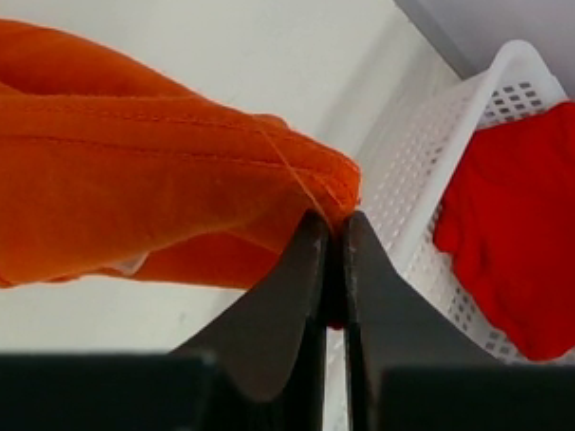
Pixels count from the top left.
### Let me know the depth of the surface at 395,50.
60.6 cm

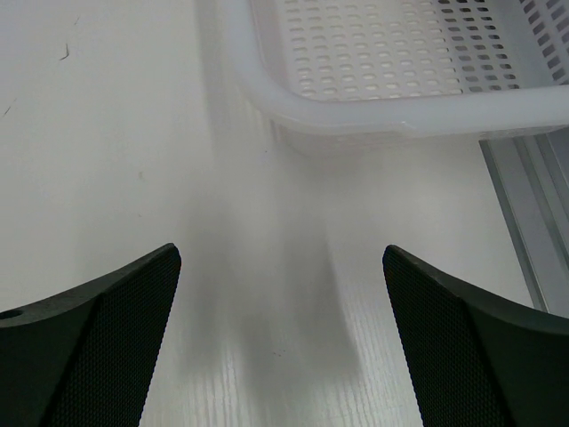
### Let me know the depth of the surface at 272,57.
25.9 cm

